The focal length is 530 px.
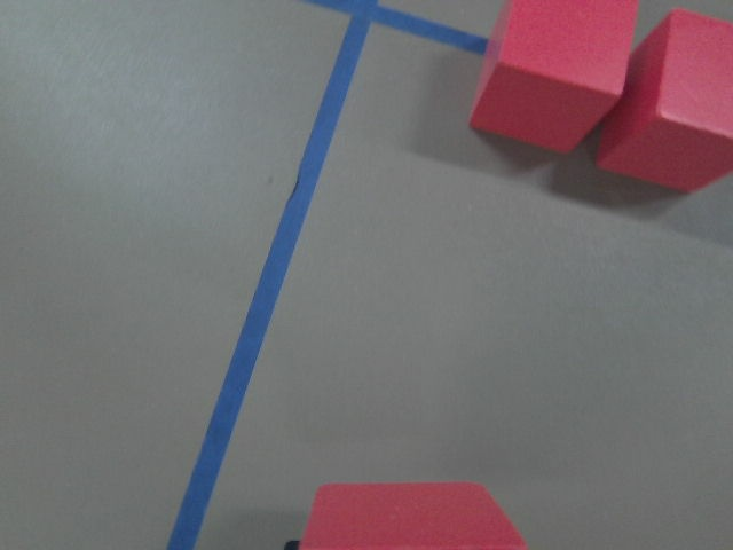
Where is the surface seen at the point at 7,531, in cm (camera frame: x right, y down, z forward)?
(-13.5, 9.5, 19.8)

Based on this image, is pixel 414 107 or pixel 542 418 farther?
pixel 414 107

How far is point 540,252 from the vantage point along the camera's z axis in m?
0.208

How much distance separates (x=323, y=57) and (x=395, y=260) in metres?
0.092

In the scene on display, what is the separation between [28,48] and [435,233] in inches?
7.59

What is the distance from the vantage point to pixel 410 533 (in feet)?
0.440

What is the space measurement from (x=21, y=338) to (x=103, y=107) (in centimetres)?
10.0

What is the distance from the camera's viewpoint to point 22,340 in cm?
20.9

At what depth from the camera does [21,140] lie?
0.222m

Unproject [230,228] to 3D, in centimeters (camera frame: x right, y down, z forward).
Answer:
(-5.5, -2.0, 21.4)

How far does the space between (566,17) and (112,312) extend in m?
0.202

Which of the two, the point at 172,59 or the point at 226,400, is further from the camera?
the point at 172,59

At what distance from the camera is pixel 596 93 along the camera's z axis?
183 millimetres

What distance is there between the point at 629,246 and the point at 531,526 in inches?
4.41

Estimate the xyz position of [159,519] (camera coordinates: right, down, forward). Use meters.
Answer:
(-0.077, 0.090, 0.197)

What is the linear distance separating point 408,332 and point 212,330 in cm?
7.6

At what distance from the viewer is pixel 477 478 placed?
0.645ft

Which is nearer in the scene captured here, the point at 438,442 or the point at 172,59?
the point at 438,442

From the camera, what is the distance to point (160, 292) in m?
0.210

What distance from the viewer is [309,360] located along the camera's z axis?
0.205 meters

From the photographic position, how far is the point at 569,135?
206 mm
